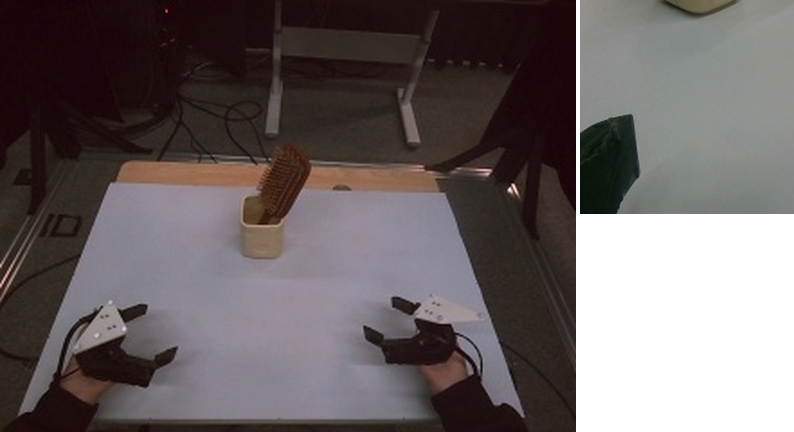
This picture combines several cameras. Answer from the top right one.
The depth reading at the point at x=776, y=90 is 19.7 cm.
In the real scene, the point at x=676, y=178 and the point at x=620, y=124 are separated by 7.8 cm, point to point.
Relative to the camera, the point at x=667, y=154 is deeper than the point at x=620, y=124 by 8.1 cm.
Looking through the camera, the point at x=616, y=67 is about 23.7 cm away.
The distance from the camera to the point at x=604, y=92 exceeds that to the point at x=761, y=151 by 5.6 cm.
